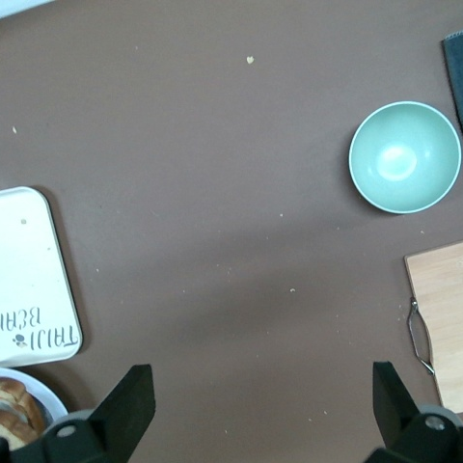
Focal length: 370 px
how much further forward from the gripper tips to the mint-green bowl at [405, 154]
About 335 mm
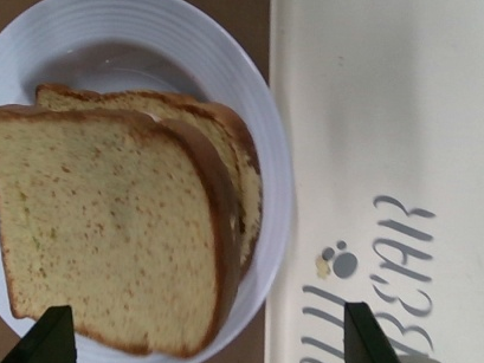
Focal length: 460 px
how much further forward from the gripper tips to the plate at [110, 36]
About 106 mm
